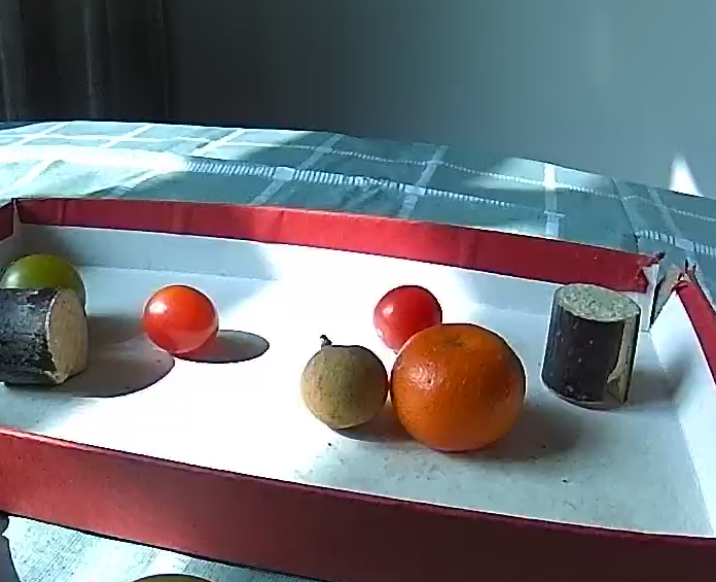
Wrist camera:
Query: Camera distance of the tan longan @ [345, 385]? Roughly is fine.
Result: The depth is 9 in.
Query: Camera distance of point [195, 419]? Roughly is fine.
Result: The depth is 10 in.
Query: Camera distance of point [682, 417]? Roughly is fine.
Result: The depth is 11 in.
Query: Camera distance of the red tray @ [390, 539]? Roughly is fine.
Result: The depth is 7 in.
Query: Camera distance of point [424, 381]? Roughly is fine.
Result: The depth is 9 in.
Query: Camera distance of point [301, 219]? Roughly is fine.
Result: The depth is 14 in.
